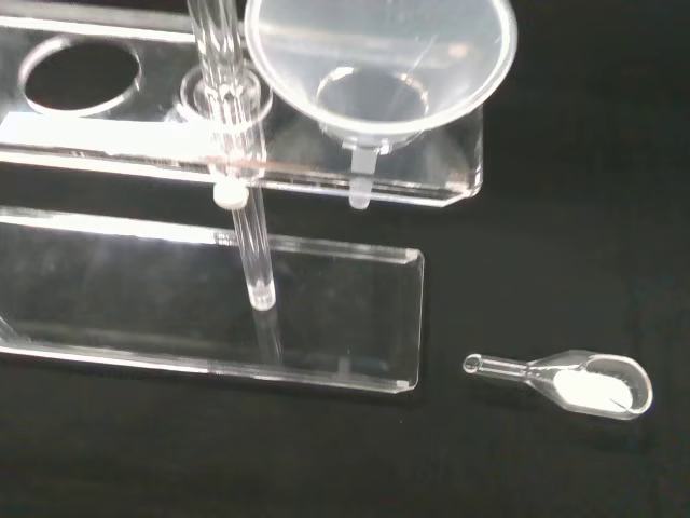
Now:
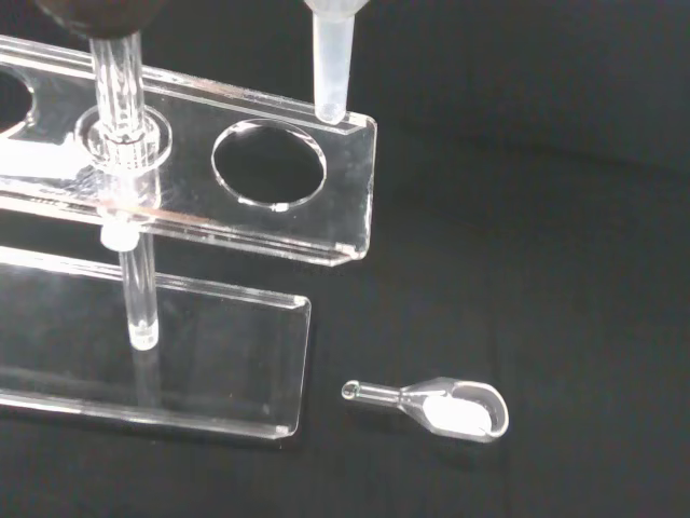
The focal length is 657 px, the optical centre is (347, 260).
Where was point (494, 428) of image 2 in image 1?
[635, 405]
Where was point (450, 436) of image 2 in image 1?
[584, 413]
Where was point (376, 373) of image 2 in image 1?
[500, 346]
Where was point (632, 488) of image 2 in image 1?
out of view
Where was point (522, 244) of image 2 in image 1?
[665, 200]
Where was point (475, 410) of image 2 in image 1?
[614, 385]
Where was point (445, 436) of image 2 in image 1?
[579, 412]
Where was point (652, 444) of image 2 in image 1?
out of view
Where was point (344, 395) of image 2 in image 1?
[466, 369]
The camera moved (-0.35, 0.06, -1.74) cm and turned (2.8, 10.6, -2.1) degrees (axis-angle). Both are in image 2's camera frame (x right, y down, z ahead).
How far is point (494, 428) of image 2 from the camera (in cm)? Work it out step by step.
In image 1: (635, 405)
Lens distortion: small
Corrected for the turn = (635, 405) rotated by (-2.8, -10.6, 2.1) degrees = (496, 437)
Disparity in y = 437 − 428 = 9 px, too small to triangulate
Depth ≈ 42.1 cm
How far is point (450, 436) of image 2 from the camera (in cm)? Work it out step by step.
In image 1: (584, 413)
Lens distortion: small
Corrected for the turn = (584, 413) rotated by (-2.8, -10.6, 2.1) degrees = (450, 445)
Disparity in y = 445 − 436 = 9 px, too small to triangulate
Depth ≈ 41.9 cm
